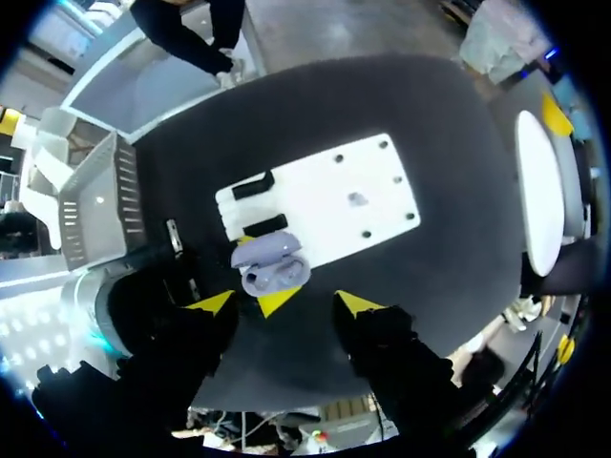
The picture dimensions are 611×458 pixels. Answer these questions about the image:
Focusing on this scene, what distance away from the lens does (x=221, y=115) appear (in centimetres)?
30.3

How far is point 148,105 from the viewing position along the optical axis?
1011 millimetres

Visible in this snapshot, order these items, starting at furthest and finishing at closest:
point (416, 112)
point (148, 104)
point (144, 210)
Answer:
point (148, 104)
point (144, 210)
point (416, 112)

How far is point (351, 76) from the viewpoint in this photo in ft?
0.94

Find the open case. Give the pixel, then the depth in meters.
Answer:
(270,266), 0.133 meters

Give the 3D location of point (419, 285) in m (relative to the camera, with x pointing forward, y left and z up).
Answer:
(0.283, -0.213, -0.107)

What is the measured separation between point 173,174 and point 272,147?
0.606ft

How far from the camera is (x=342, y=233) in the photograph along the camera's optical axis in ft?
0.94

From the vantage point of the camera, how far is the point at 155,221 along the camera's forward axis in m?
0.31

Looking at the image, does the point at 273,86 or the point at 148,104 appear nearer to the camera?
the point at 273,86

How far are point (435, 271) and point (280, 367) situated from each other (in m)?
0.32

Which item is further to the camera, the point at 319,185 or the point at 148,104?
the point at 148,104

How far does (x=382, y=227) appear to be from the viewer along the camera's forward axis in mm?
282

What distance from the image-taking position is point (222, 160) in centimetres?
30.3

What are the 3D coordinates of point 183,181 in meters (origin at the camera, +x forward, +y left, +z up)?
(0.307, 0.189, 0.070)

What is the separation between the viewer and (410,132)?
281mm

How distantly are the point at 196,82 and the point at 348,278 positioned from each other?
1.42 meters

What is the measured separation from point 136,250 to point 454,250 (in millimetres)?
594
